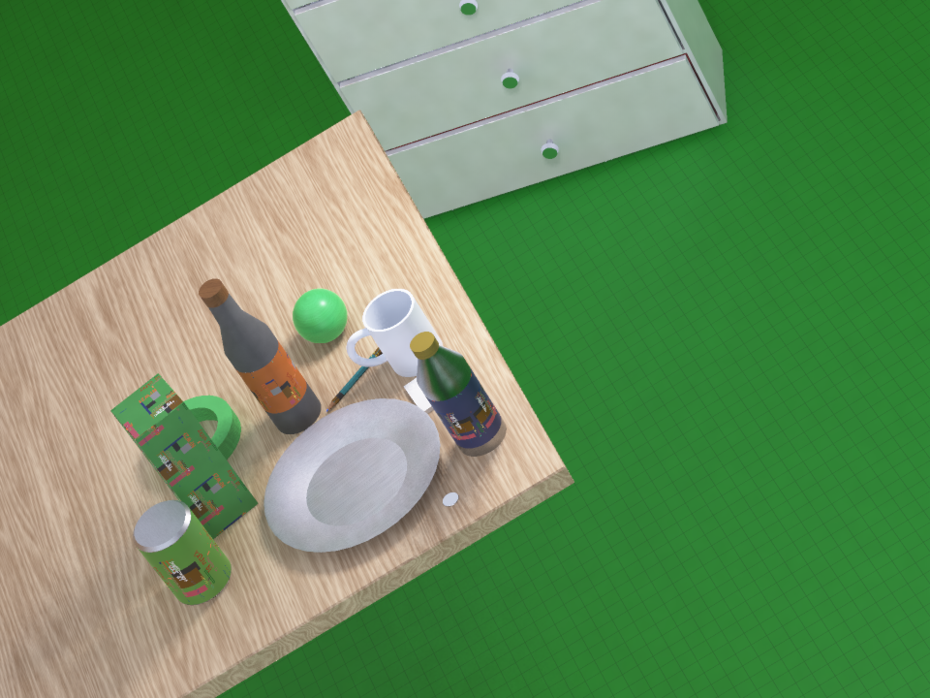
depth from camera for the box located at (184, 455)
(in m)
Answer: It's 3.51m away.
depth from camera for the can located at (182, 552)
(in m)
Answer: It's 3.46m away.
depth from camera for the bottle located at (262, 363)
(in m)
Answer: It's 3.57m away.
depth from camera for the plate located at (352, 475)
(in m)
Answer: It's 3.56m away.
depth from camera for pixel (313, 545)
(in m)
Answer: It's 3.49m away.
